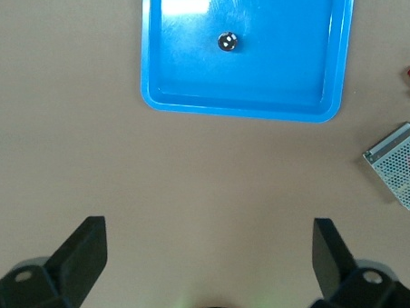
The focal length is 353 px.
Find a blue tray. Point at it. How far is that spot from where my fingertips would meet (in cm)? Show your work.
Where the fingertips would meet: at (209, 237), depth ≈ 16.4 cm
Blue tray: at (292, 74), depth ≈ 60.1 cm
Ahead = object depth - fingertip depth = 60.1 - 16.4 = 43.7 cm
Right of the fingertips ≈ 11.5 cm
Down from the fingertips ≈ -11.5 cm
Straight-line distance = √(ahead² + right² + down²) = √(43.7² + 11.5² + (-11.5)²) = 46.6 cm
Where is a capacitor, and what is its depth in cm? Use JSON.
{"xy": [228, 42], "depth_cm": 54.9}
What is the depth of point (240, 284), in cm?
68.0
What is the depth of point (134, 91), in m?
0.616
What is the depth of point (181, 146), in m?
0.631
